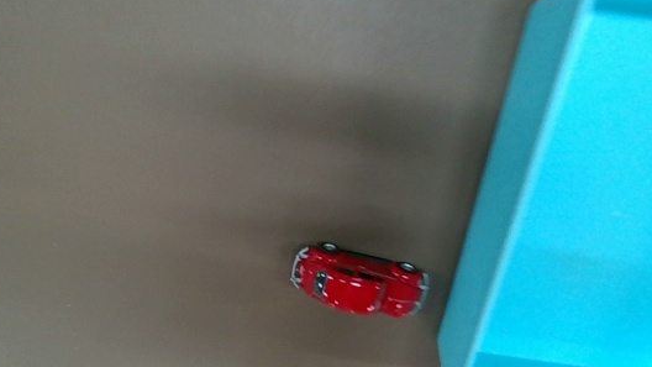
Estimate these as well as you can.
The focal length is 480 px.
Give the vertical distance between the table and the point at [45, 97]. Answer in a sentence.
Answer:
Its height is 0 mm.
